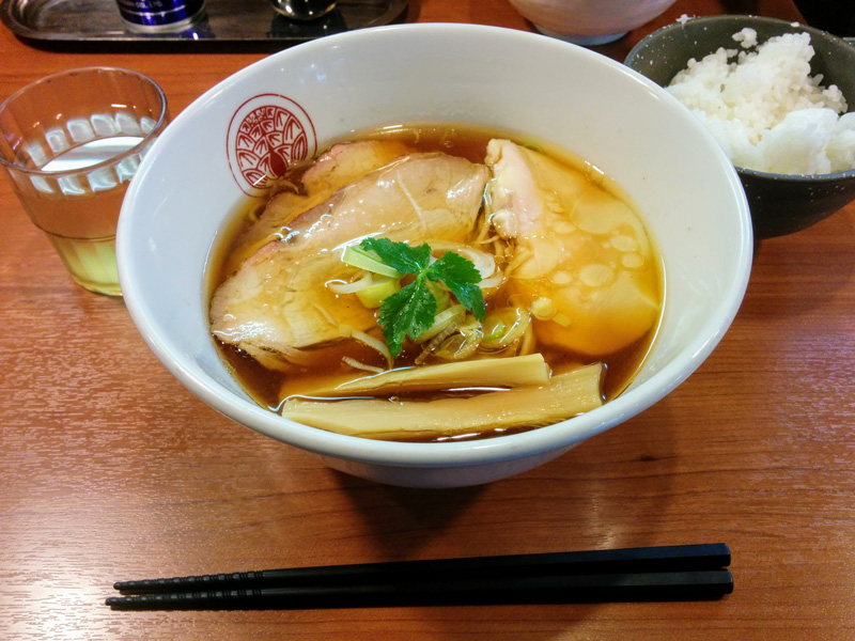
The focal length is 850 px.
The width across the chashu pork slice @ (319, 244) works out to 5.0 centimeters.
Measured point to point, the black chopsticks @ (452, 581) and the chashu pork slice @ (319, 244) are 13.3 centimeters apart.
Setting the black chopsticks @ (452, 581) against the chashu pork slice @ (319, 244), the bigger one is the black chopsticks.
